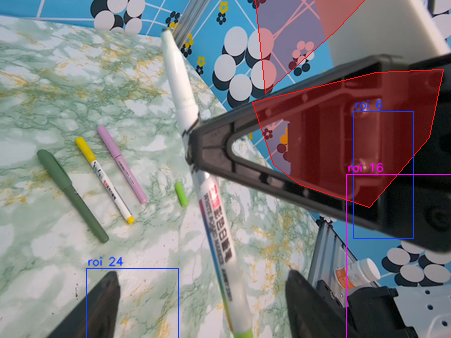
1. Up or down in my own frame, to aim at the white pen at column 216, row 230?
Up.
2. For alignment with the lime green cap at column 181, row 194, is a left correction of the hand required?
Yes.
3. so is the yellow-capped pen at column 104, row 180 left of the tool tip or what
Yes.
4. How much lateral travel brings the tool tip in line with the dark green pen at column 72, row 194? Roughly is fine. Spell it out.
Left sixteen centimetres.
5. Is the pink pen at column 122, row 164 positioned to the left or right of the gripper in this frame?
Left.
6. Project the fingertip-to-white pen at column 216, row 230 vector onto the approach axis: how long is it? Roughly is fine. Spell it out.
One centimetre.
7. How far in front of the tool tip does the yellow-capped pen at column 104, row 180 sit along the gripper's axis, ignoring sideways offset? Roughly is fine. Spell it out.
Twenty-one centimetres.
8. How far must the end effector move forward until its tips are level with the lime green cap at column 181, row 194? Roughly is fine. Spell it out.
Twenty-six centimetres.
